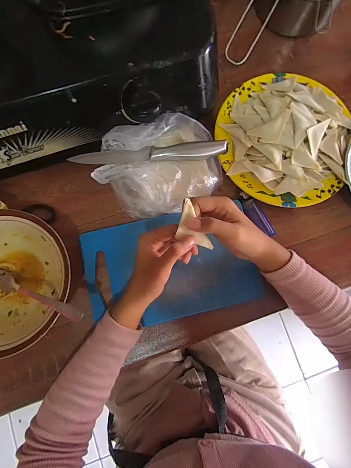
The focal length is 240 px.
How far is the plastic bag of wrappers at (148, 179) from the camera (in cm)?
33.5
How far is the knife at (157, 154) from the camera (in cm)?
34.4
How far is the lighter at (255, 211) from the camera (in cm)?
36.3
